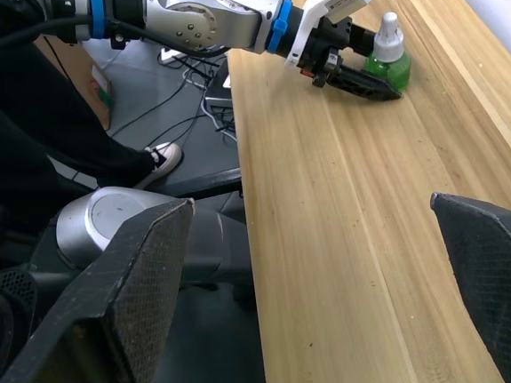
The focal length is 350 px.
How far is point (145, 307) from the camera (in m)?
0.070
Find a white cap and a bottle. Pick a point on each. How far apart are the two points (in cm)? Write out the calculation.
White cap: pixel (387, 42), depth ≈ 33.9 cm
Bottle: pixel (387, 62), depth ≈ 35.4 cm
Difference across the image ≈ 1.6 cm
Depth difference = 35.4 - 33.9 = 1.5 cm
Total distance = sqrt(difference across the image^2 + depth difference^2) = sqrt(1.6^2 + 1.5^2) = 2.2 cm
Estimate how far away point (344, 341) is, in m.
0.266
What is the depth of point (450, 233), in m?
0.094
